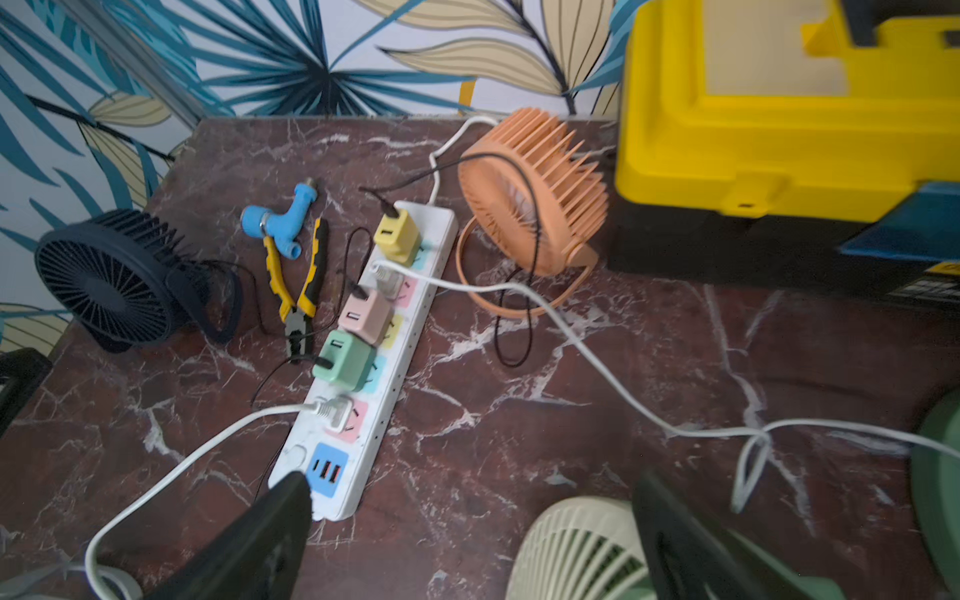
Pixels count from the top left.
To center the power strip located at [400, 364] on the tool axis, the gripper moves 7.2 centimeters to the left and 11.5 centimeters down.
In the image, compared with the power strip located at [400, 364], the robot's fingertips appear lower.
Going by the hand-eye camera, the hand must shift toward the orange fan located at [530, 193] up.
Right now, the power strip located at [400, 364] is 24.5 centimeters from the gripper tips.
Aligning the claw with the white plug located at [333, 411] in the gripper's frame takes 12.3 centimeters to the left and 12.8 centimeters down.
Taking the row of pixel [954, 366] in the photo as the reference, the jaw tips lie below it.
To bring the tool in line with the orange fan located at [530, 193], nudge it right.
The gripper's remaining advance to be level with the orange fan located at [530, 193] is 18.5 centimeters.
